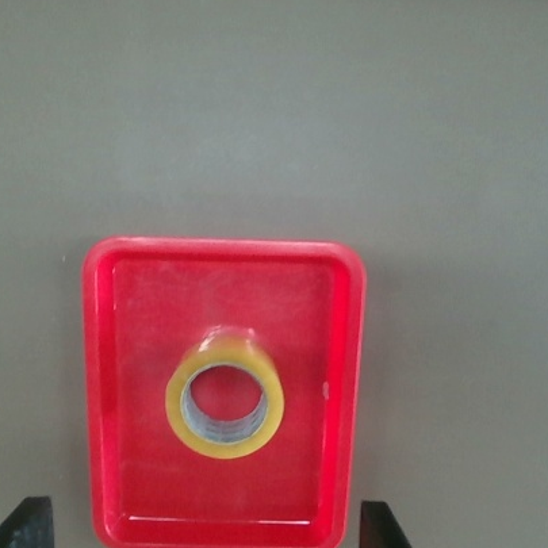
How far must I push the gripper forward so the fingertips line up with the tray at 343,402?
35.7 centimetres
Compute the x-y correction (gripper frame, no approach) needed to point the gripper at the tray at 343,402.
right: 11.2 centimetres and down: 6.2 centimetres
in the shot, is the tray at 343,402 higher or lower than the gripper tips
higher
